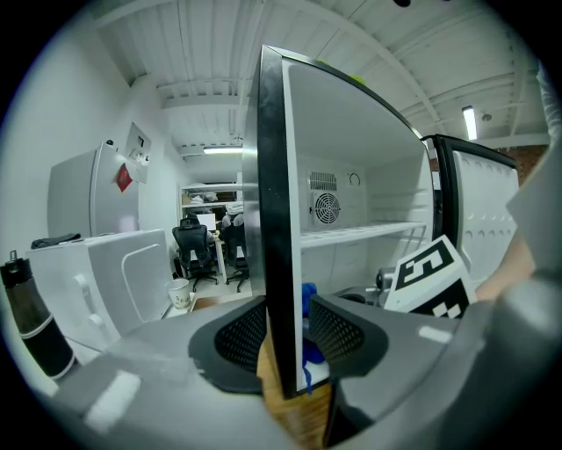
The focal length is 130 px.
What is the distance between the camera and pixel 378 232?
6.03 inches

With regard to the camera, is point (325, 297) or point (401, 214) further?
point (401, 214)

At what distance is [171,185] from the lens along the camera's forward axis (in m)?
2.280

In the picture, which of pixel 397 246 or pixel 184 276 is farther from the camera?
pixel 184 276

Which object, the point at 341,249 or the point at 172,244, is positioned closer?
the point at 341,249

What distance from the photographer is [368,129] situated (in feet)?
0.633

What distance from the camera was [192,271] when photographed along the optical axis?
1.893 metres

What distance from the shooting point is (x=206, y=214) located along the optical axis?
2738mm

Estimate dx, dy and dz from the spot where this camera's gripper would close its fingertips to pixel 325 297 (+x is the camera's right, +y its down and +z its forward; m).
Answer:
(0.021, -0.002, -0.020)

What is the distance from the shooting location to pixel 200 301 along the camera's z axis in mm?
408

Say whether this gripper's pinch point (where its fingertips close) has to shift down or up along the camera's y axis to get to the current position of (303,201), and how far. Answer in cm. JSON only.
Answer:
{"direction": "up", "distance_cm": 12.1}

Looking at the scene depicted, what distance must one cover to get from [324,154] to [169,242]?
300.3 cm

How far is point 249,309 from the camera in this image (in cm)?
7.7

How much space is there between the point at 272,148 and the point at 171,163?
11.752 ft

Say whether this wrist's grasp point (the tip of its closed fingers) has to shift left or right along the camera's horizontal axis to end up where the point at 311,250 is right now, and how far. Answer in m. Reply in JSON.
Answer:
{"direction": "right", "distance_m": 0.059}

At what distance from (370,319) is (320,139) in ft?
0.991

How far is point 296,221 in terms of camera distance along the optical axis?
0.323 feet

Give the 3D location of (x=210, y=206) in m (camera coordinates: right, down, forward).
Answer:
(-1.878, -0.537, 2.982)

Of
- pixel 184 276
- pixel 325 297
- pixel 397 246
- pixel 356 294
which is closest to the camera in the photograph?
pixel 325 297

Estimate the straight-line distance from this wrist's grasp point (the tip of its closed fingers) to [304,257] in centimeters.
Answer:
23.8

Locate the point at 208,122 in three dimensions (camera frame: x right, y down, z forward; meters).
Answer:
(-1.532, -2.092, 1.970)

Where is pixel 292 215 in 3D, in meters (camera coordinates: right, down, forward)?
(0.005, -0.009, 0.094)

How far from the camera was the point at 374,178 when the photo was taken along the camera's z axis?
36.3 centimetres

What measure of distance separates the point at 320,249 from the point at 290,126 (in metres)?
0.315

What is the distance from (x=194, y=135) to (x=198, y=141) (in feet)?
0.796

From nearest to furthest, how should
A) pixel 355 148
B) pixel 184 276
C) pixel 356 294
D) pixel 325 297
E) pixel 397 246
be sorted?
pixel 325 297
pixel 356 294
pixel 355 148
pixel 397 246
pixel 184 276

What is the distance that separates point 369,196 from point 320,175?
0.193 meters
